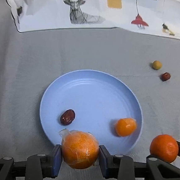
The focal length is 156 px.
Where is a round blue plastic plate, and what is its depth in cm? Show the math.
Position in the image: (92, 88)
Edges: (40, 102), (142, 118)
Size in pixels = √((142 − 40)² + (118 − 102)²) = 103 px
Physical size ≈ 20.1 cm
Distance from the camera = focal length × physical size / size in pixels = 156 × 20.1 / 103 = 30.4 cm
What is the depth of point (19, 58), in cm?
36.6
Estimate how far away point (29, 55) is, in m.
0.377
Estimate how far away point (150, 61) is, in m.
0.416
